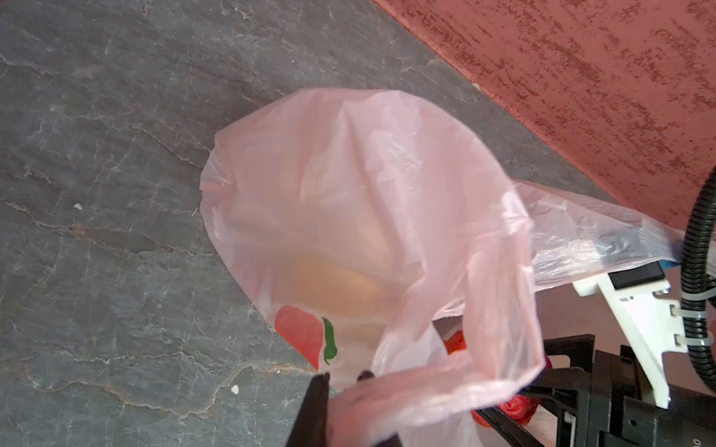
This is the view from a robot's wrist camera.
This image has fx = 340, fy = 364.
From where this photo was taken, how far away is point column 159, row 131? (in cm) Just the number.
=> 32.2
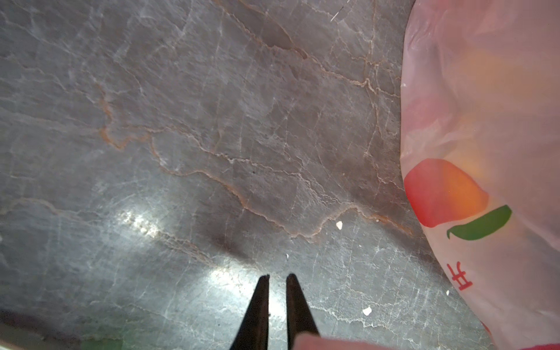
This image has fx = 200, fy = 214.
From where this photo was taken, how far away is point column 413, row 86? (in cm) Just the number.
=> 17.1
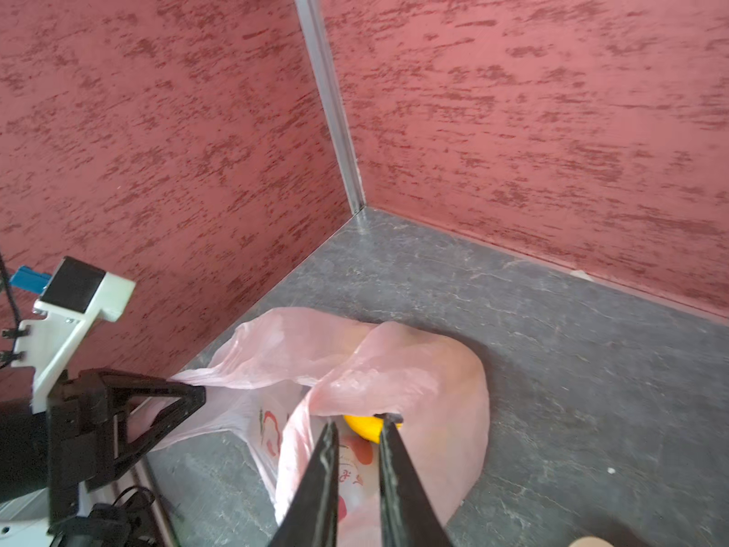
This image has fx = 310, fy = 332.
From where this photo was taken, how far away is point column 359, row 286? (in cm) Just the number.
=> 68.4
